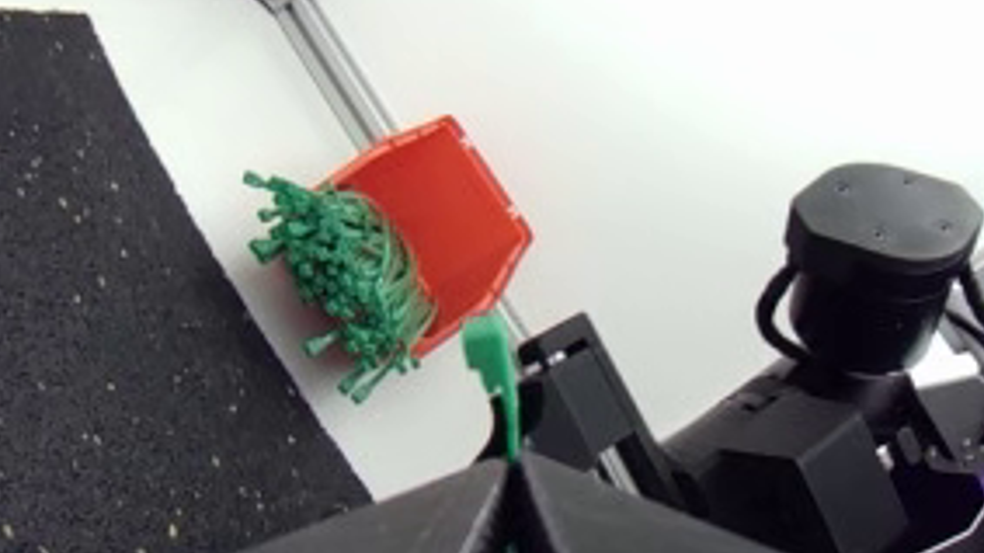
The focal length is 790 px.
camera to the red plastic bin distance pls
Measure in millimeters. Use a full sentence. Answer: The red plastic bin lies at roughly 741 mm from the camera.
